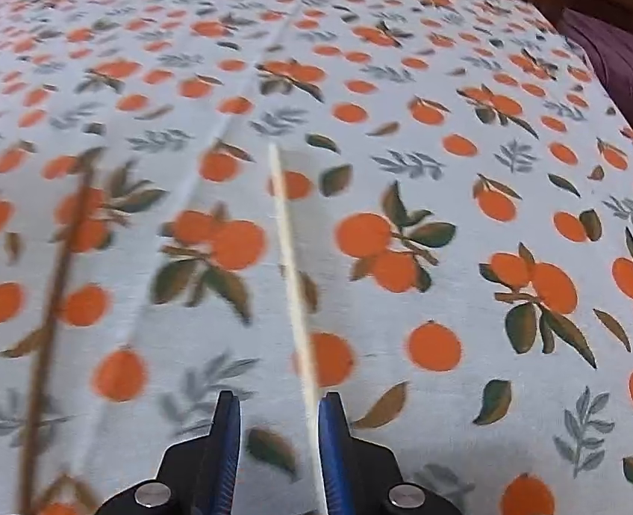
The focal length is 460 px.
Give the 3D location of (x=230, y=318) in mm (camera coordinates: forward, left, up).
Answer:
(167, 32, -23)

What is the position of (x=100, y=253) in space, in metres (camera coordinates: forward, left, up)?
(0.186, 0.094, 0.003)

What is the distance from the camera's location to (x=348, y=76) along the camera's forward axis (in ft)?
0.988

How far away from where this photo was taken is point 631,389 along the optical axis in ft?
0.506

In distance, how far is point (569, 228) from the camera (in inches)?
8.45

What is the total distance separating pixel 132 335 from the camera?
16.0 centimetres

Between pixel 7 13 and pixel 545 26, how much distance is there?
0.714m

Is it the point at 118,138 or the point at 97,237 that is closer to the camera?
the point at 97,237

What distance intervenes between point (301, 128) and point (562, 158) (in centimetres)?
16.4

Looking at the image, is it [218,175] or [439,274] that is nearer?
[439,274]

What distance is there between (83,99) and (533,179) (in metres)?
0.294

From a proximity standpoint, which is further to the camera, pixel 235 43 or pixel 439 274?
pixel 235 43

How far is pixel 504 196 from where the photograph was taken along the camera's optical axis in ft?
0.740

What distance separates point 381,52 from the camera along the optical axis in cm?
33.5

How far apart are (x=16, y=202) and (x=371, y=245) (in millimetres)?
185

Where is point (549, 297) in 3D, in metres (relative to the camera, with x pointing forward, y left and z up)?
(0.183, -0.103, -0.016)

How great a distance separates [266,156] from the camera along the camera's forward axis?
9.22 inches

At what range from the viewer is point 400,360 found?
160 millimetres

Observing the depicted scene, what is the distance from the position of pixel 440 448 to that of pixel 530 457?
0.034 m

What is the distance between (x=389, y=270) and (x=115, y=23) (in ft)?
1.276

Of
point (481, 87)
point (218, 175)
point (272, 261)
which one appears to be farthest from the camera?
point (481, 87)

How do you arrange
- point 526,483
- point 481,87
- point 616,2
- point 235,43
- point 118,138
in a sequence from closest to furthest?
1. point 526,483
2. point 118,138
3. point 481,87
4. point 235,43
5. point 616,2

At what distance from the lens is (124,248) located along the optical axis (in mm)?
188
